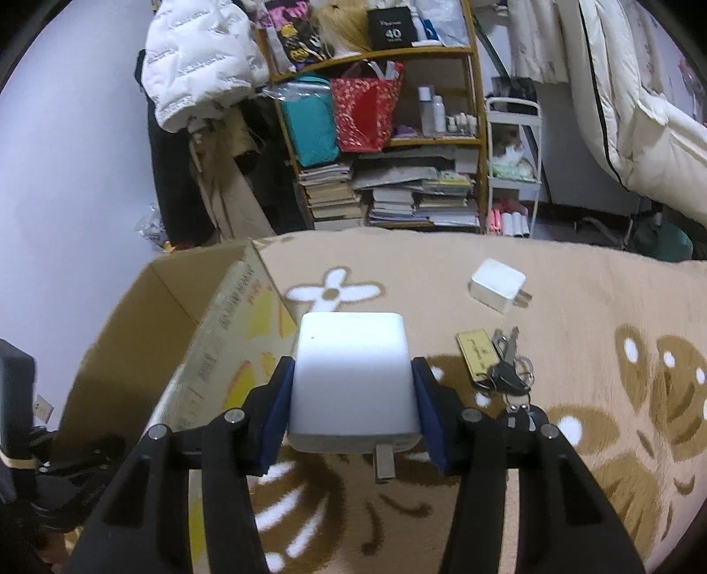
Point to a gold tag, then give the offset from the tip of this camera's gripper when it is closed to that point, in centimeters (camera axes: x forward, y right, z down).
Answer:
(477, 355), offset (8.1, 10.4, 1.6)

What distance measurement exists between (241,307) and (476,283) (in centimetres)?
21.7

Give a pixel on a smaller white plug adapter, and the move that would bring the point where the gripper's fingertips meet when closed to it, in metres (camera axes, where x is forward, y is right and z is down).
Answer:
(497,285), offset (0.116, 0.143, -0.044)

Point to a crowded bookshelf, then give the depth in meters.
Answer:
[385, 177], 0.921 meters

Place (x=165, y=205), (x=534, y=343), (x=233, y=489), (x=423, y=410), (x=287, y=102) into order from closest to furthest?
1. (x=233, y=489)
2. (x=423, y=410)
3. (x=534, y=343)
4. (x=287, y=102)
5. (x=165, y=205)

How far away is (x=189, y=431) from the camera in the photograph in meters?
0.069

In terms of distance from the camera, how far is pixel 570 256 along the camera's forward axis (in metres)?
0.280

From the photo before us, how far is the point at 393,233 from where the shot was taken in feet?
1.298

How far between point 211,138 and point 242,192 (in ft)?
0.804

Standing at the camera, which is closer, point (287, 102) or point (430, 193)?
point (287, 102)

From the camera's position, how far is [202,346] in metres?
0.133

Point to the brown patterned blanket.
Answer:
(575, 442)

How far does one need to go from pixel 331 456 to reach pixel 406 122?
105.7 centimetres

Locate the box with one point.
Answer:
[186,353]

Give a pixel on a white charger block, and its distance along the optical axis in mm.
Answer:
[354, 375], 105 mm

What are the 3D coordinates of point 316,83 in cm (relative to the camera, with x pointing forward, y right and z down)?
(68.4, -11.9, -67.5)

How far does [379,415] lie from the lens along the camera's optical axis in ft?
0.305

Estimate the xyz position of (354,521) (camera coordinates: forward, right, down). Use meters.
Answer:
(0.137, 0.001, 0.156)

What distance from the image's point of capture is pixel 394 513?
0.451ft

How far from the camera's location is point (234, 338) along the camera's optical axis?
164 millimetres

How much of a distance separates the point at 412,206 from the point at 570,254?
73.8cm

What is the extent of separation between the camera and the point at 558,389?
170 millimetres
